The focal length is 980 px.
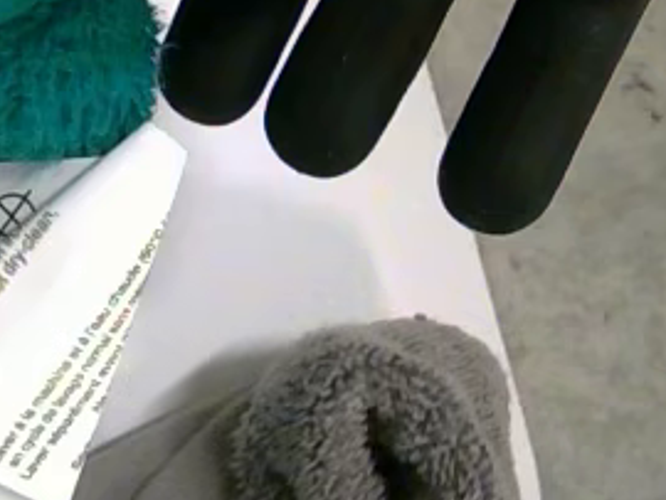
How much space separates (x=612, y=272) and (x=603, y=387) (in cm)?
6.9

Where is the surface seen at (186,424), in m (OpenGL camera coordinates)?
(-0.037, -0.043, -0.241)

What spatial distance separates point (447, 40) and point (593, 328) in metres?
0.183

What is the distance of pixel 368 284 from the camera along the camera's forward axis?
409mm

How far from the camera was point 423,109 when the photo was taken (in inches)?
21.52

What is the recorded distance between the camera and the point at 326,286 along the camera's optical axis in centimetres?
36.6

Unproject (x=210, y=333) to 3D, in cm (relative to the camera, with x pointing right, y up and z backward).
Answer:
(-3.6, -2.4, -28.2)

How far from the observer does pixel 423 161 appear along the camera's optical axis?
0.520m

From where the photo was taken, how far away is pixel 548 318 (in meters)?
0.583

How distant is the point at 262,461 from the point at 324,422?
2.9 cm

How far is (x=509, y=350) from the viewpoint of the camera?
0.597 meters

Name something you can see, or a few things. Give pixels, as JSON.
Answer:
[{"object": "white label", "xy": [1, 333]}]

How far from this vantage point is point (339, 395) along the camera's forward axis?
19.6cm

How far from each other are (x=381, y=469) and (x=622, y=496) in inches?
17.05

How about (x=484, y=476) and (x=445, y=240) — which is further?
(x=445, y=240)

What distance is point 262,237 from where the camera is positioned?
12.82 inches
